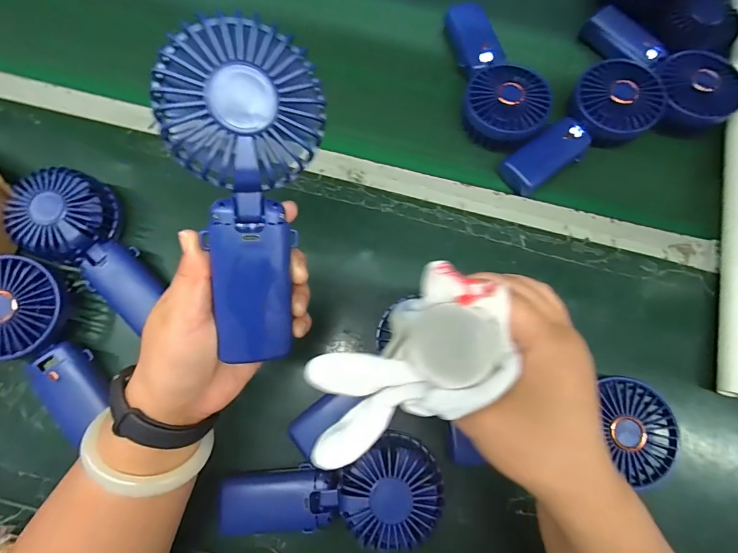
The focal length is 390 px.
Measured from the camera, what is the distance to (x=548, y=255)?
391 millimetres

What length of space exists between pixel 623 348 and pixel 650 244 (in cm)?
11.5

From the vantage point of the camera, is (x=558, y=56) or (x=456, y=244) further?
(x=558, y=56)

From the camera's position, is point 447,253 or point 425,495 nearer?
point 425,495

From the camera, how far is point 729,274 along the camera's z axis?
0.376m

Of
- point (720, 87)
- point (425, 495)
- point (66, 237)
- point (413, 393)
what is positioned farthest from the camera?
point (720, 87)

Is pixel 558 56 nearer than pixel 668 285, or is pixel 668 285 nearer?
pixel 668 285

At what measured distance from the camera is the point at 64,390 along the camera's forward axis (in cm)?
33.3

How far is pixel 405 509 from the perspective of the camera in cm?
30.2

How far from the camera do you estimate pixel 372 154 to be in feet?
1.639

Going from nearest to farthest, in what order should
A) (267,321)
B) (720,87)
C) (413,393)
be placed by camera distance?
(413,393) → (267,321) → (720,87)

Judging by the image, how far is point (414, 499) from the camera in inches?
11.99

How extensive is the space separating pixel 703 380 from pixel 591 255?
0.152 metres

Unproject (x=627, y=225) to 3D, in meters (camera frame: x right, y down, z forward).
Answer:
(0.268, -0.053, 0.403)

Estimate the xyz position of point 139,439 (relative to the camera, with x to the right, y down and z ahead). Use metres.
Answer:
(-0.137, 0.098, 0.232)

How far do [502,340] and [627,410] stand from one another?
0.204 meters

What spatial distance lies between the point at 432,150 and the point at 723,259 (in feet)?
1.053

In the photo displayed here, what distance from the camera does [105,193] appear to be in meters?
0.375

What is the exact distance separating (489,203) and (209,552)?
42.0 centimetres

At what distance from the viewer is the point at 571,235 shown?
1.320 feet

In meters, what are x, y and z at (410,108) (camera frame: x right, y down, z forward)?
(0.051, -0.207, 0.480)

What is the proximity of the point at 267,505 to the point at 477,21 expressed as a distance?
51.8 cm

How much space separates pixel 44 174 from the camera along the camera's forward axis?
35.1cm
